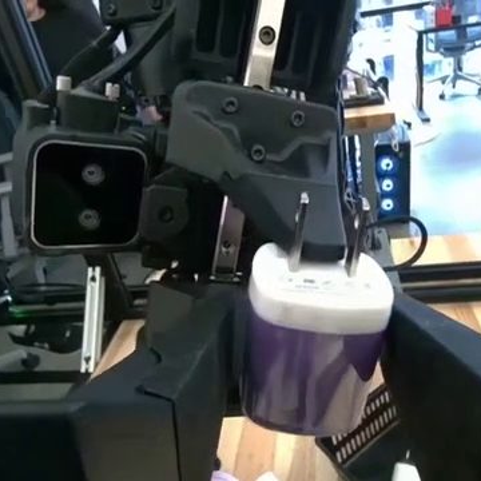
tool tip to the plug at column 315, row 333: 0.8 in.
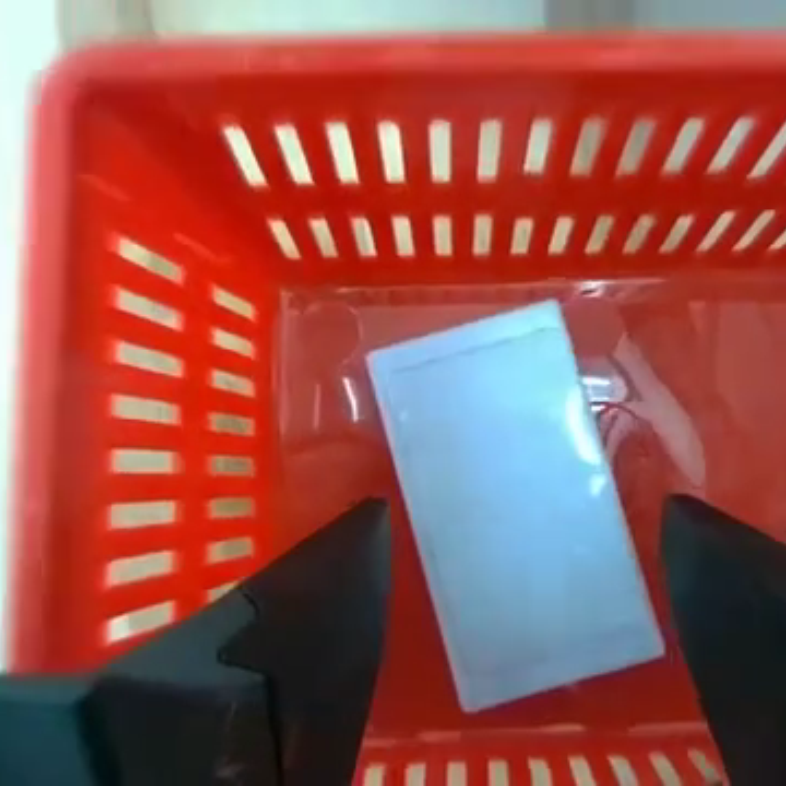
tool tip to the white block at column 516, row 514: 0.1 in.
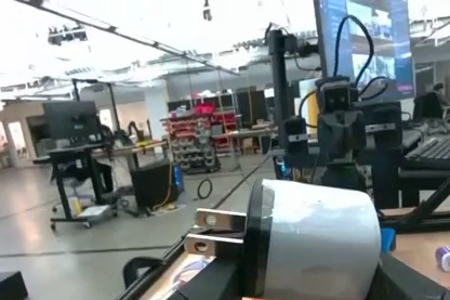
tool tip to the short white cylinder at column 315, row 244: 0.8 in.
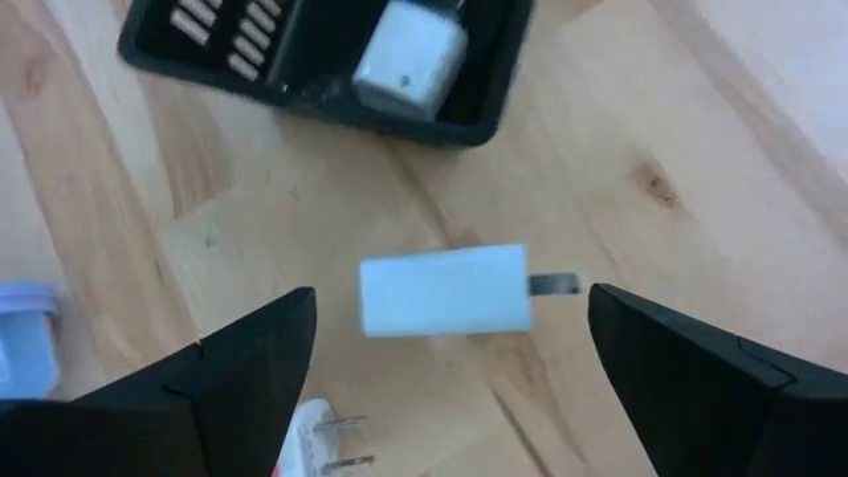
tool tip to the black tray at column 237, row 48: 4.8 in.
